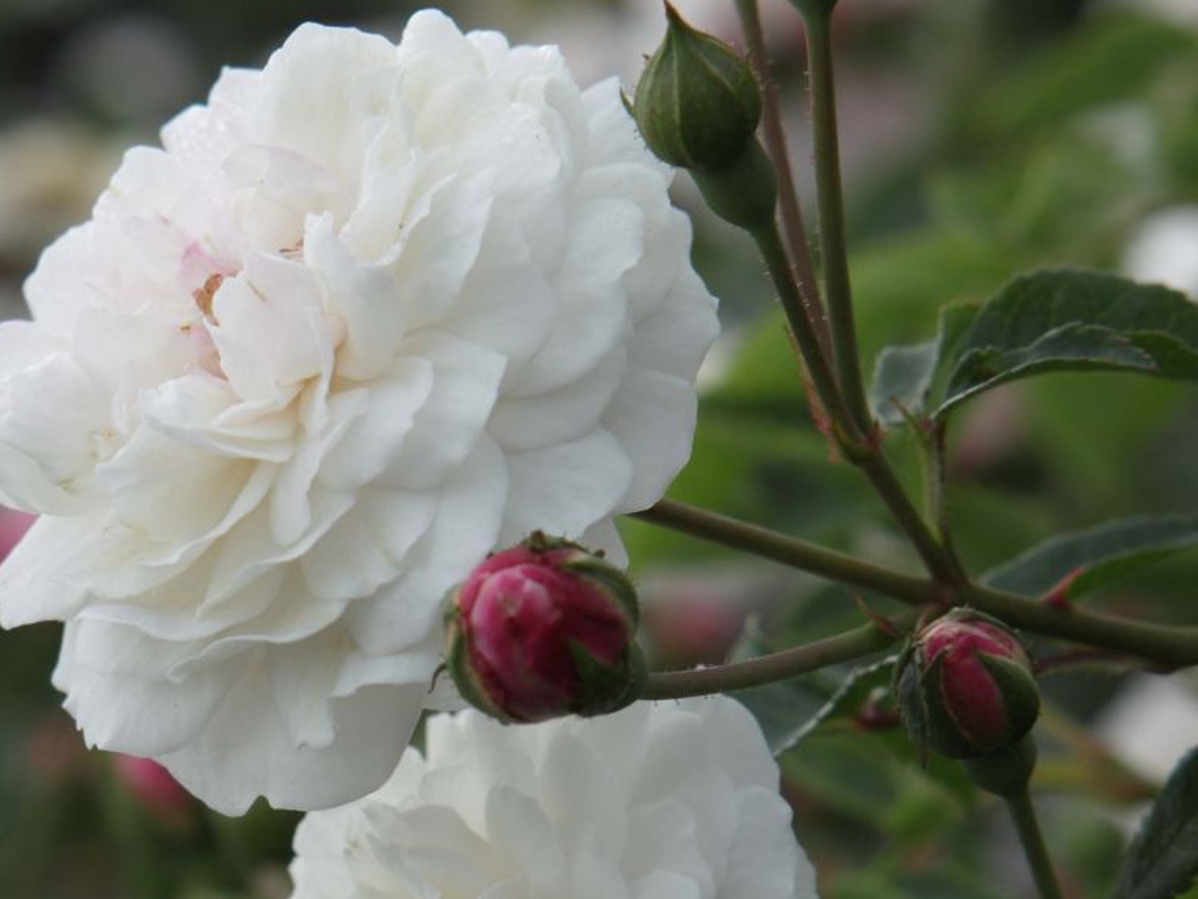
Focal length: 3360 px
Prompt: How wide should I open the fingers to get around the white rose bloom at (332, 397)? Answer in centimeters. Answer in JSON.
Response: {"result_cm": 5.6}

Prompt: Edge to edge, how wide is the rose bud at (708, 121)? Answer in centimeters. Answer in JSON.
Response: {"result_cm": 0.8}

Prompt: How long do you think the rose bud at (708, 121) is? Answer in centimeters. Answer in JSON.
Response: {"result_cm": 1.6}

Prompt: So how far away from us is the white rose bloom at (332, 397) in this picture? Answer in centimeters. Answer in JSON.
Response: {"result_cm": 23.0}

